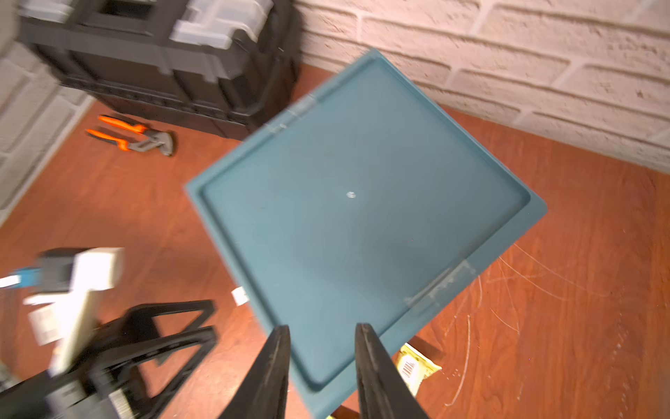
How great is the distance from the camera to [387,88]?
0.205m

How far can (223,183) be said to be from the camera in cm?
19.4

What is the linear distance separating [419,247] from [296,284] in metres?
0.090

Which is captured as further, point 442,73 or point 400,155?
point 442,73

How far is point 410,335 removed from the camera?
0.147 metres

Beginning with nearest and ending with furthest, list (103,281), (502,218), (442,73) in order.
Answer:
(502,218) → (103,281) → (442,73)

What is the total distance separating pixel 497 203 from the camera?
169mm

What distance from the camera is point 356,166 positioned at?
0.188 metres

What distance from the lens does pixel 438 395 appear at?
1.048 feet

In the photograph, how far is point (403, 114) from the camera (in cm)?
19.6

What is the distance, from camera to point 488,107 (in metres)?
0.426

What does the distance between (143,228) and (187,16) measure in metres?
0.339

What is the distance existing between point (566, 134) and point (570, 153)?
0.112 ft

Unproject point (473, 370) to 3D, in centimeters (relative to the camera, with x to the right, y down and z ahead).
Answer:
(20.4, 21.0, 32.3)

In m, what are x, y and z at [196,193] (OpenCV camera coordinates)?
(-0.104, -0.010, 0.190)

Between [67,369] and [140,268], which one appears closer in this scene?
[67,369]

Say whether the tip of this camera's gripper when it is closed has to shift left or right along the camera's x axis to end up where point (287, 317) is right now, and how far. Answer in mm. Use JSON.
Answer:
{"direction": "left", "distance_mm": 27}

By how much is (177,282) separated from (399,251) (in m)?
0.397

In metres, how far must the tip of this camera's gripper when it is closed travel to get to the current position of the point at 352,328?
0.065

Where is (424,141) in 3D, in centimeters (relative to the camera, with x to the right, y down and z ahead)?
(7.9, -4.9, 18.8)

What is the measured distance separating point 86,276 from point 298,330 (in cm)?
18.2

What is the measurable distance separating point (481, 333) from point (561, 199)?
0.805ft

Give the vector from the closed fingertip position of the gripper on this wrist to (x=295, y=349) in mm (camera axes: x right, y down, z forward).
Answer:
(-20, 35, 57)

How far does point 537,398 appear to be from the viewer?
308mm

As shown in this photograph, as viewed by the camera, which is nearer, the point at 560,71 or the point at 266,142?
the point at 266,142

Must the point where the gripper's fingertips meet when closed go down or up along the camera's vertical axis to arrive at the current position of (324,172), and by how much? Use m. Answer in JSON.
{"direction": "up", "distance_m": 0.076}

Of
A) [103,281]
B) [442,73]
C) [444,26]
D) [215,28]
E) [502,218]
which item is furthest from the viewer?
[442,73]
